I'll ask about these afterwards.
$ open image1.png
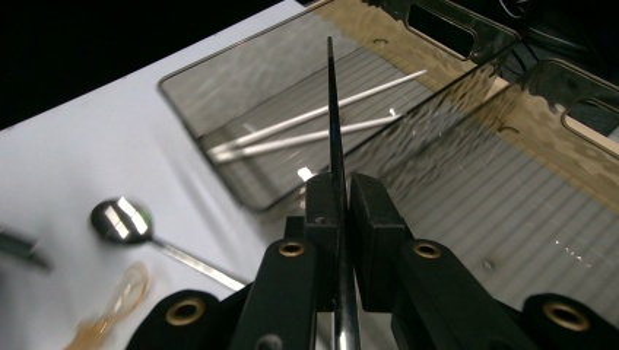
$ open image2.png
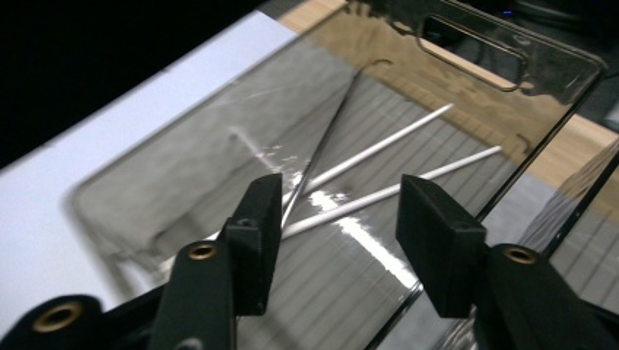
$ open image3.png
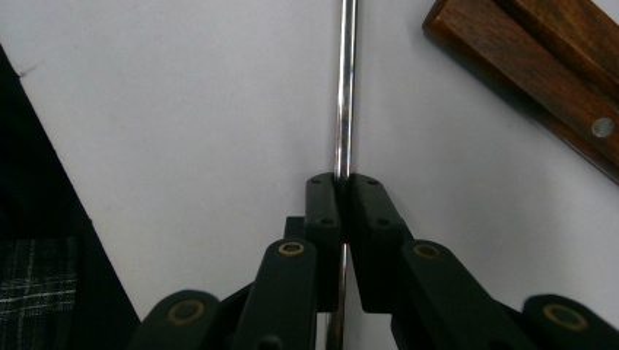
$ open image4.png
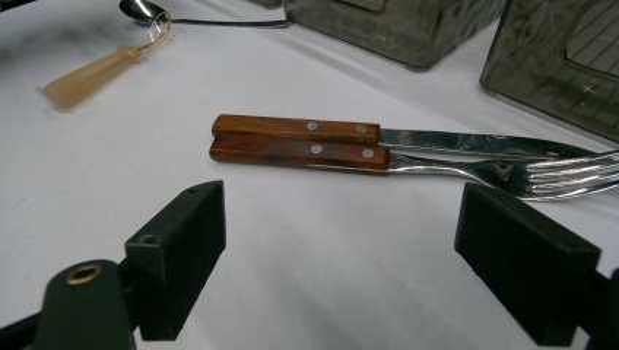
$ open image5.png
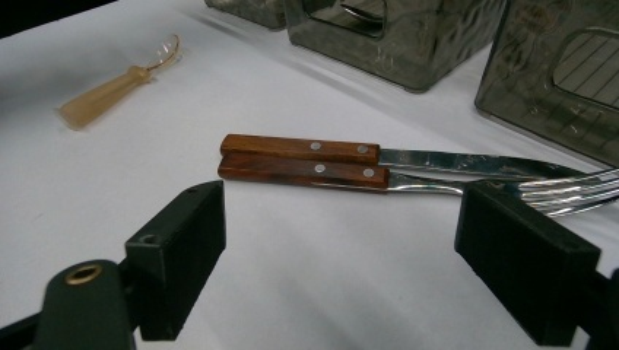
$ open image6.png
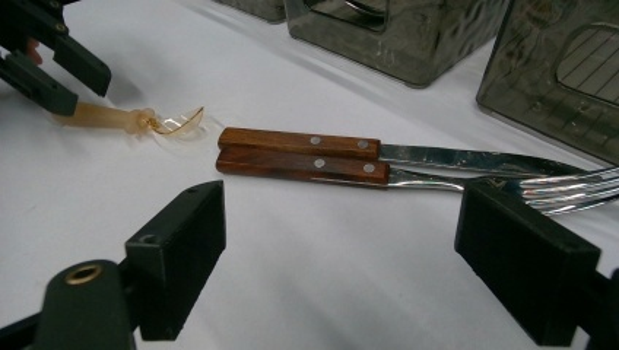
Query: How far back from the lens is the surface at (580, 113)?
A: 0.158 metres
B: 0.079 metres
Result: A
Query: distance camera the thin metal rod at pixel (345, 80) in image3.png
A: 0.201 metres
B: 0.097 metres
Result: B
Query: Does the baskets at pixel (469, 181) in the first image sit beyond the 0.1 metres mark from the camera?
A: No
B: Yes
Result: B
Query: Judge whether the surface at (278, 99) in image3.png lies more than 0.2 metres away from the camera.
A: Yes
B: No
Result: B
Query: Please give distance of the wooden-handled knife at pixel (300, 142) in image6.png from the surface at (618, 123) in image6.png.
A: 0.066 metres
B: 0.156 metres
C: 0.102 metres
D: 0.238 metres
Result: B
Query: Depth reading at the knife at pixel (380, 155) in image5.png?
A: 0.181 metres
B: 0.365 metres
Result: A
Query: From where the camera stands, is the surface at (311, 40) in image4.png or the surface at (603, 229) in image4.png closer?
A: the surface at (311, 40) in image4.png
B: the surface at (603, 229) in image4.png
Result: B
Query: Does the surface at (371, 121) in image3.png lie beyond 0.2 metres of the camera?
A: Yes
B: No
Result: B
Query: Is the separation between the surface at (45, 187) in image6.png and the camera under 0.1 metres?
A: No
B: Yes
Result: A
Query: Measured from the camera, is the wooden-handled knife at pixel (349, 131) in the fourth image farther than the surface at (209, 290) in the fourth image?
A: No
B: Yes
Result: B
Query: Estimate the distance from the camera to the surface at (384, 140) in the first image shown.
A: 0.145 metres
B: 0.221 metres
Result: B
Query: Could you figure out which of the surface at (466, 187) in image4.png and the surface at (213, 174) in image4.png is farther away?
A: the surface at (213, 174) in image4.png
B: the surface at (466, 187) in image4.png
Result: A
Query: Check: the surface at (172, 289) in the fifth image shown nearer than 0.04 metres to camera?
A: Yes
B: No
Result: B
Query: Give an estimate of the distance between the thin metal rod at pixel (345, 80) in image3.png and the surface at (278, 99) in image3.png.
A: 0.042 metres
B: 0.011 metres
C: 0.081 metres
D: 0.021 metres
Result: D
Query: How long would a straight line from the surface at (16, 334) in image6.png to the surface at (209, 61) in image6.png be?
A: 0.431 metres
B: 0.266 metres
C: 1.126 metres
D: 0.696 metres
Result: B
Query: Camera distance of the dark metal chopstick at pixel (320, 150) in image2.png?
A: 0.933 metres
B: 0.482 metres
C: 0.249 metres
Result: C
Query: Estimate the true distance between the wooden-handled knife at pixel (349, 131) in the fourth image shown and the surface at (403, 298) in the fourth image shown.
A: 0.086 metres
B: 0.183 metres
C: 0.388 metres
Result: A
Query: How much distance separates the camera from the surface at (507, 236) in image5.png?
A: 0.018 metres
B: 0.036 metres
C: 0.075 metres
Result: C
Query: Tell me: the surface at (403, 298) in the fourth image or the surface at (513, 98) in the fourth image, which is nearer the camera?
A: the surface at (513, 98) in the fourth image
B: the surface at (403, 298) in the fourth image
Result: B
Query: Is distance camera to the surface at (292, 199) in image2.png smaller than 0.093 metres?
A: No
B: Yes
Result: A
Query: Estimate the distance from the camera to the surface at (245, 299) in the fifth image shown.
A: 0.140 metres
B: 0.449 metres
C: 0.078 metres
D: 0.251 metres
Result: A
